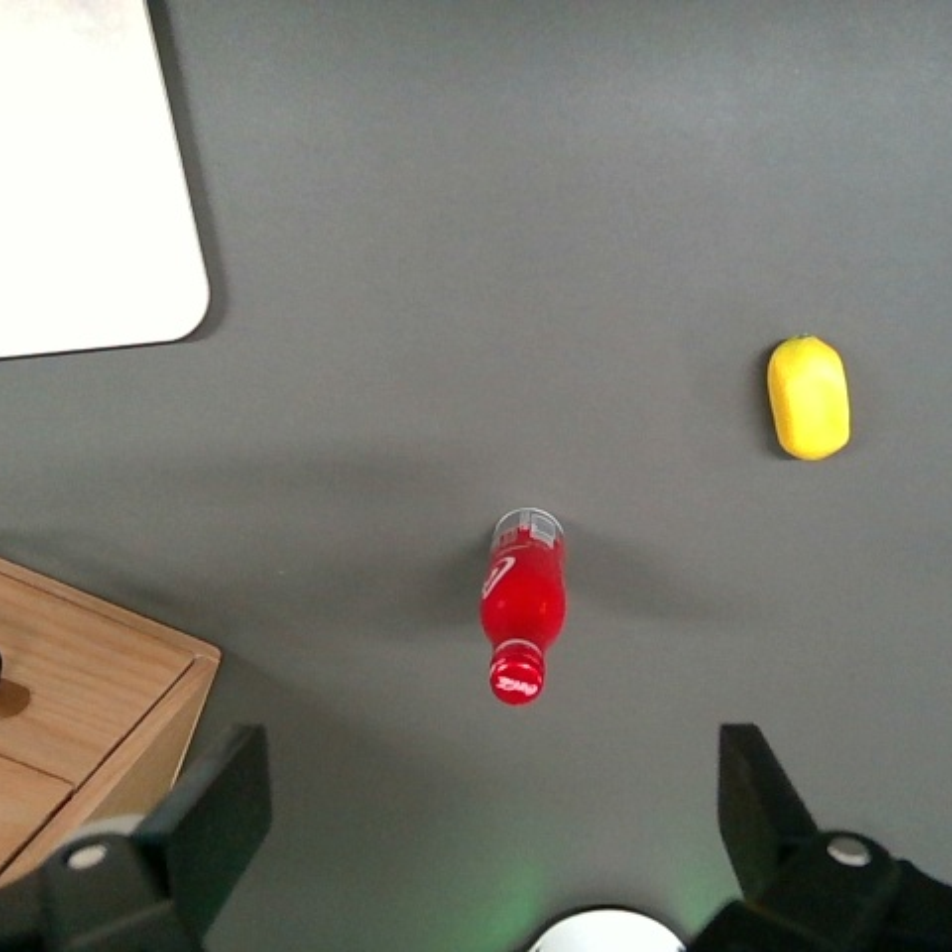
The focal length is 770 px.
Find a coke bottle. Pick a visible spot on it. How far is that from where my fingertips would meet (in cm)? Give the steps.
Where the fingertips would meet: pixel (485, 739), depth ≈ 15.5 cm
Coke bottle: pixel (526, 603), depth ≈ 43.6 cm
Ahead = object depth − fingertip depth = 43.6 − 15.5 = 28.1 cm
Right of the fingertips ≈ 0.6 cm
Down from the fingertips ≈ 1.9 cm
Straight-line distance = √(ahead² + right² + down²) = √(28.1² + 0.6² + 1.9²) = 28.2 cm
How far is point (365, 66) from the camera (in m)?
0.470
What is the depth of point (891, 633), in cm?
58.2
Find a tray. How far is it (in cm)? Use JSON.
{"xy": [28, 181], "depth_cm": 49.2}
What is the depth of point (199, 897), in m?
0.113
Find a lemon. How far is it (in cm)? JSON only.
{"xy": [806, 395], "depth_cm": 48.2}
